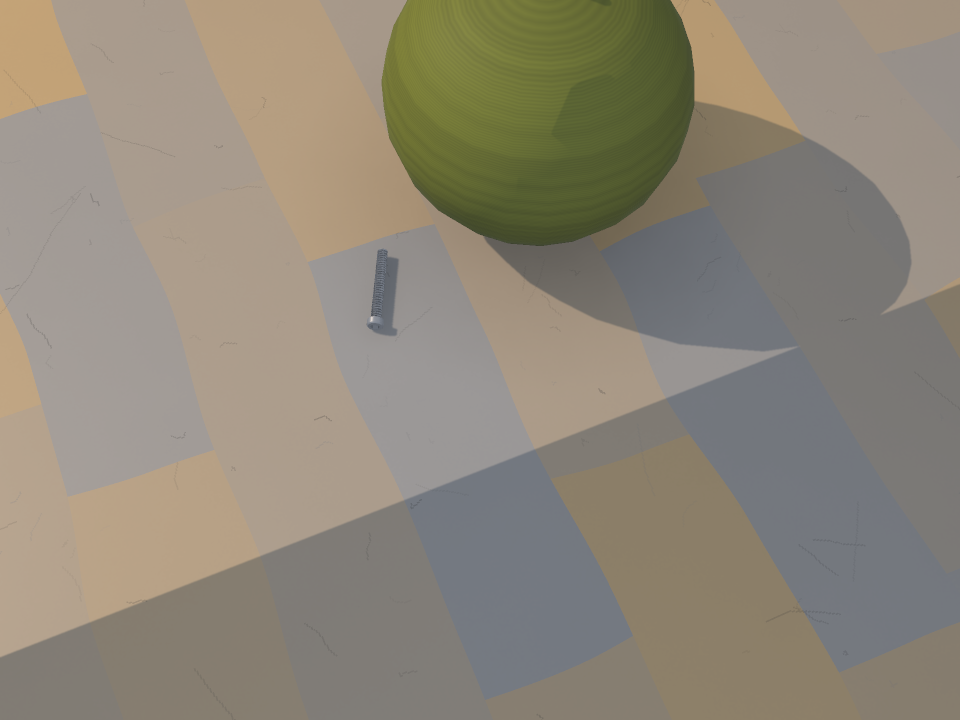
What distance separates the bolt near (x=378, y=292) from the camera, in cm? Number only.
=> 32.6
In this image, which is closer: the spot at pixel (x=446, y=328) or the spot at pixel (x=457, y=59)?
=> spot at pixel (x=457, y=59)
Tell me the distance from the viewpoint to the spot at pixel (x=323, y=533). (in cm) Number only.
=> 29.7
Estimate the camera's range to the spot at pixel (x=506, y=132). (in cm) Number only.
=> 28.0
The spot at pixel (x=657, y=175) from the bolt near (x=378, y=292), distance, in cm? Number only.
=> 8.2
